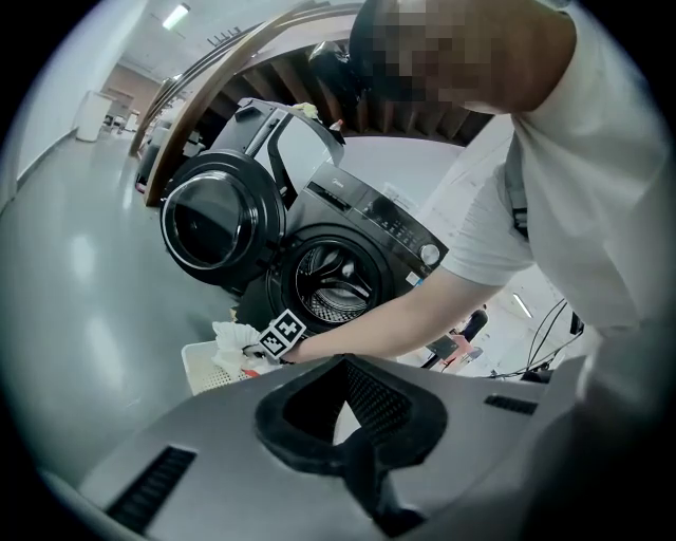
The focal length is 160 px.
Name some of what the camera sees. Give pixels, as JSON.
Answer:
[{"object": "basket", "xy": [201, 366]}]

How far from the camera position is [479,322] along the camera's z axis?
2.661m

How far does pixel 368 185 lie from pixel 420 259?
304 mm

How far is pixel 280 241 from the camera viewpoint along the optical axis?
54.2cm

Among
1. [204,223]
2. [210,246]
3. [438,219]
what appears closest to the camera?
[204,223]

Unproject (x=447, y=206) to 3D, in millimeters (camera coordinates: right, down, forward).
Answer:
(2318, -1439, 2919)

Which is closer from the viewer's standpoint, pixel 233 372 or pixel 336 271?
pixel 233 372

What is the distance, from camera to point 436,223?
12.714 ft

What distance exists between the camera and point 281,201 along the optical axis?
490mm

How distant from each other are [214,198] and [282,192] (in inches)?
15.74

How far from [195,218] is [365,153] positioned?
200.5cm

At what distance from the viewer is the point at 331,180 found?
516mm

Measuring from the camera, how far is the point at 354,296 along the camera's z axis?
105.4 cm

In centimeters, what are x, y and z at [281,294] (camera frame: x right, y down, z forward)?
(-24.4, 8.9, 63.3)

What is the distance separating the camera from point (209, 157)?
1.141ft

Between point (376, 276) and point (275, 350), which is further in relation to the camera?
point (376, 276)

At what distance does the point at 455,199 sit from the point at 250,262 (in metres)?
3.413

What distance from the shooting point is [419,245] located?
0.485 m
